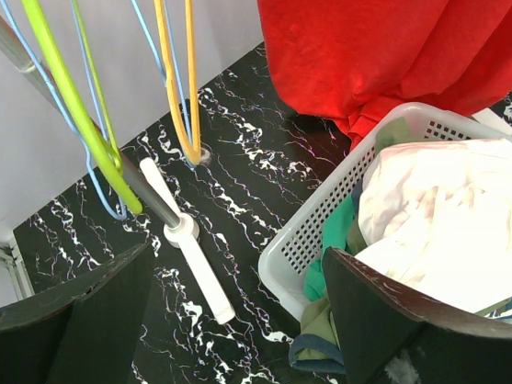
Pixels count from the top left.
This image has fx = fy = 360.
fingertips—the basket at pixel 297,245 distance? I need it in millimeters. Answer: The Euclidean distance from the gripper fingertips to the basket at pixel 297,245 is 365 millimeters.
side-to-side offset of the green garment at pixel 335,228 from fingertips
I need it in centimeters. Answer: Laterally, the green garment at pixel 335,228 lies away from the gripper tips by 13.1 centimeters to the right.
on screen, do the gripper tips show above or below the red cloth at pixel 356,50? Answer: The gripper tips appear below the red cloth at pixel 356,50 in the picture.
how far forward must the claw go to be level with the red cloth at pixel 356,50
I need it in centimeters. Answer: Measured along the approach axis, the fingertips are short of the red cloth at pixel 356,50 by 40.0 centimeters.
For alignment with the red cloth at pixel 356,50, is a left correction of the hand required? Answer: no
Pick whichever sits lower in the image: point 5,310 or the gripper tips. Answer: In the image, point 5,310 appears lower than the gripper tips.
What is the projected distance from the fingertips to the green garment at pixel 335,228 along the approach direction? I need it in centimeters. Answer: Along where the gripper points, the separation between its tips and the green garment at pixel 335,228 is 22.2 centimeters.
